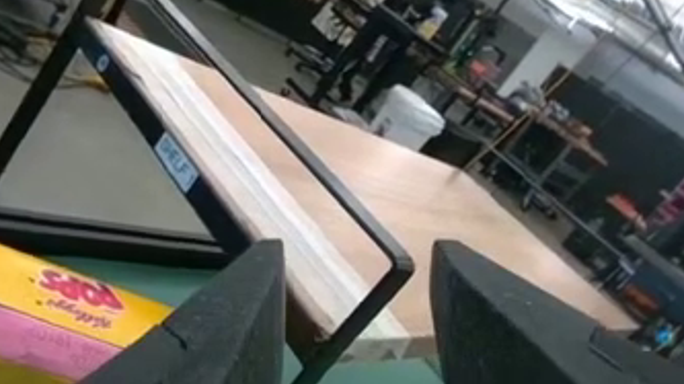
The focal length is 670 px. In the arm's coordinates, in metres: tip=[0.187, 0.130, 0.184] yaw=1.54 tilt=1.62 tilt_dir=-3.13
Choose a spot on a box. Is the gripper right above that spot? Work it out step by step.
Box: at (21, 323)
Spot straight below the gripper: below the picture
Error right in the picture ~ -0.042 m
Error up in the picture ~ 0.044 m
Picture right, in the arm's axes = (cos(yaw), sin(yaw)) = (cos(1.54), sin(1.54)) = (0.031, 1.000)
Picture up, in the arm's axes = (-sin(yaw), cos(yaw)) = (-1.000, 0.031)
Move = error right * picture right + error up * picture up = -0.042 * (0.031, 1.000) + 0.044 * (-1.000, 0.031) = (-0.045, -0.041) m
Goal = tip + move = (0.187, 0.130) + (-0.045, -0.041) = (0.142, 0.089) m
Distance to move = sqrt((-0.045)**2 + (-0.041)**2) = 0.061 m
Lined up (within 0.02 m)? 0.061 >= 0.02, so no
